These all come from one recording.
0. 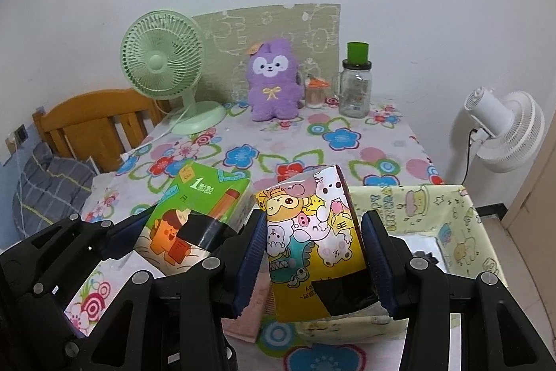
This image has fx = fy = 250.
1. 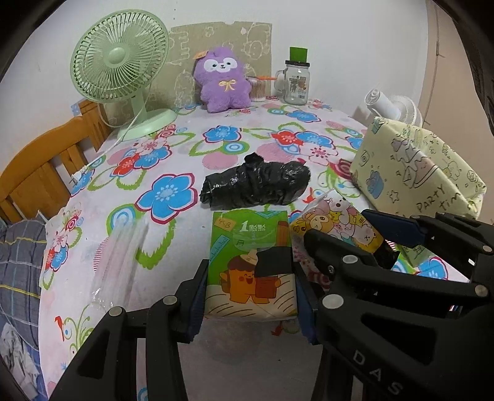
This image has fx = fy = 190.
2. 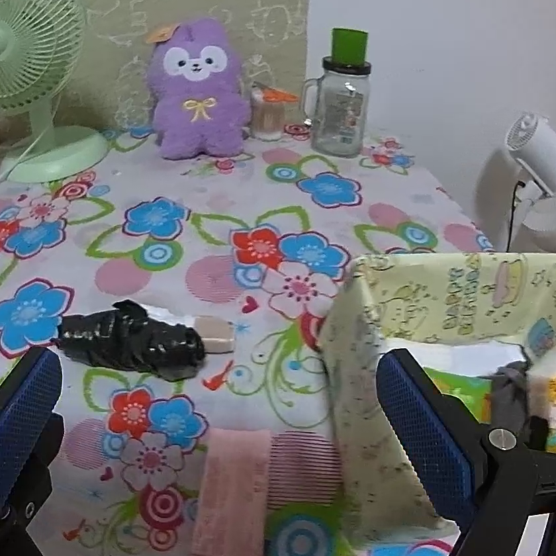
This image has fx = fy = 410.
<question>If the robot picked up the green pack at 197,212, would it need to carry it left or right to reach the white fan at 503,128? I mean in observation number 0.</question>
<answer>Right.</answer>
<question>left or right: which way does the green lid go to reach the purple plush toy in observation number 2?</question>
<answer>Left.</answer>
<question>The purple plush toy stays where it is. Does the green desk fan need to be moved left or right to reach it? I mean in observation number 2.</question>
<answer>Right.</answer>
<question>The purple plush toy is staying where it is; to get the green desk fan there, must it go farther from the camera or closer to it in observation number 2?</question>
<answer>Farther.</answer>
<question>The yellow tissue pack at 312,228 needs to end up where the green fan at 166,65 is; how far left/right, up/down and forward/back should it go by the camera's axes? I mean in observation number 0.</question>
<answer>Left: 32 cm; up: 23 cm; forward: 32 cm.</answer>
